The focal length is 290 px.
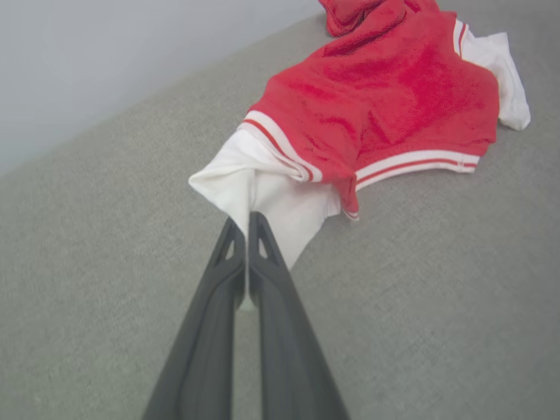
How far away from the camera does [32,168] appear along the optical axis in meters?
0.31

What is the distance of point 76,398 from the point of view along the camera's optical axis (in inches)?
7.27

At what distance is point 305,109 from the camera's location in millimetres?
201

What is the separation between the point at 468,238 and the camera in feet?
0.74

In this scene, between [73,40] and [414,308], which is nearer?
[414,308]

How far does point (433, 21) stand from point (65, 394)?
460 millimetres

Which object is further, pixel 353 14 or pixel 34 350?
pixel 353 14

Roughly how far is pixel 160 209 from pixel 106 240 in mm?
54

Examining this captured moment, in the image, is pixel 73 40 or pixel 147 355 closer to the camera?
pixel 147 355

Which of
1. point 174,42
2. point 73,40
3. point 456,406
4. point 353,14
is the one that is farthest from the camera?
point 174,42

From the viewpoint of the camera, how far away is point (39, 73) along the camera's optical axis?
1.292 feet

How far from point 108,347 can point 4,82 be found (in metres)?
0.45

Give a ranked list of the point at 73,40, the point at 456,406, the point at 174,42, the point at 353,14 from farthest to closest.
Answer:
the point at 174,42, the point at 73,40, the point at 353,14, the point at 456,406

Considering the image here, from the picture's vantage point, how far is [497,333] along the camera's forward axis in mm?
200

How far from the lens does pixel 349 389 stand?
18.5 centimetres

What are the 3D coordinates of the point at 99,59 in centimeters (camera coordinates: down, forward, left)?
(-24.9, 43.2, 29.8)

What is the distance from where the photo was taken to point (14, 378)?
19.3cm

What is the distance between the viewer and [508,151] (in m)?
0.26

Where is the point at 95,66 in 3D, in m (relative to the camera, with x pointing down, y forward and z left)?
(-0.240, 0.435, 0.306)

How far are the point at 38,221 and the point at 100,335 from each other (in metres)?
0.15

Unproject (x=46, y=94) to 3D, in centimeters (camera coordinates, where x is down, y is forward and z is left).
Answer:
(-19.0, 42.0, 38.1)

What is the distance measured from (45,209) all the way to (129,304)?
15.7 cm

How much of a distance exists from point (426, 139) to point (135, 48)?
0.47 m
